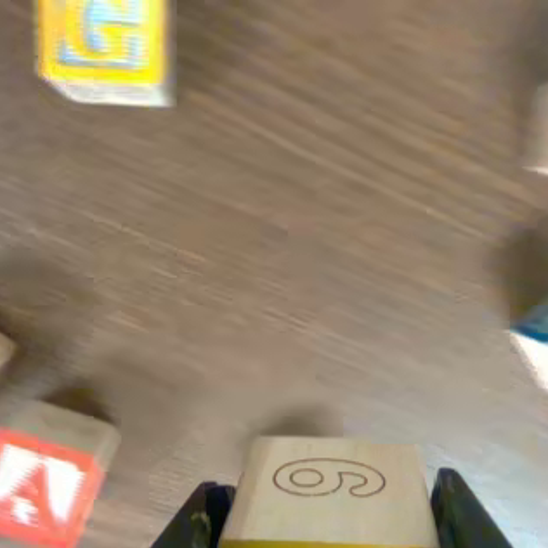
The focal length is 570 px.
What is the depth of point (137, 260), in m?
0.19
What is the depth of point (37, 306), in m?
0.19
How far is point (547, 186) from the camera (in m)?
0.21
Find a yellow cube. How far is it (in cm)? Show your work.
Pixel: (101, 35)
Edge pixels: (39, 52), (169, 52)
Span in the image = 169 - 39 = 130 px
Actual span ~ 3.4 cm
Depth = focal length * actual span / span in the image = 570 * 3.4 / 130 = 14.9 cm
